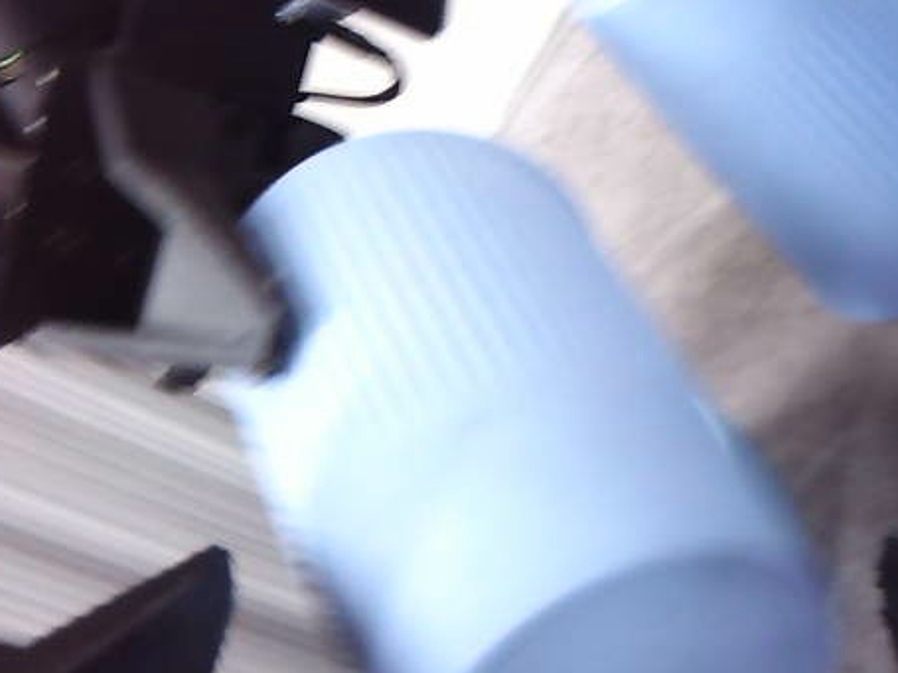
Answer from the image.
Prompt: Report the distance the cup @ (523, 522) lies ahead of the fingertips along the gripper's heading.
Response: 0.9 cm

